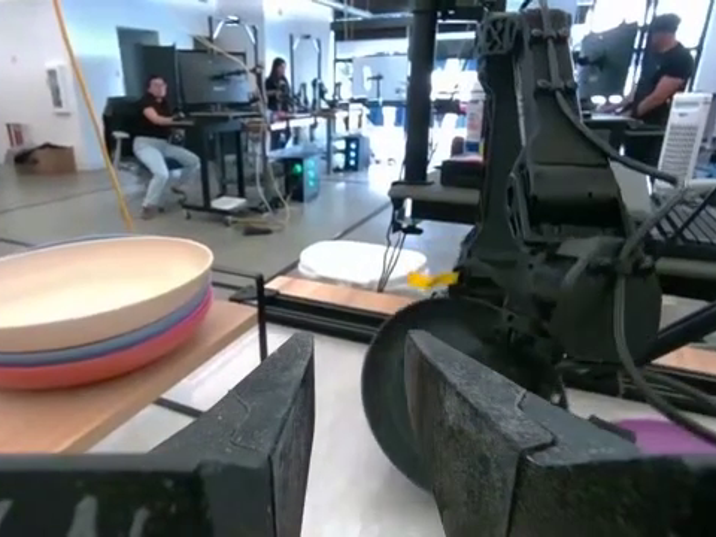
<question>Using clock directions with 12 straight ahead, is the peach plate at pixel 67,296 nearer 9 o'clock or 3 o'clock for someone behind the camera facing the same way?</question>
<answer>9 o'clock</answer>
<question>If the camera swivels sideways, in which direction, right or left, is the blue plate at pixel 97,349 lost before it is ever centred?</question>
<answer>right</answer>
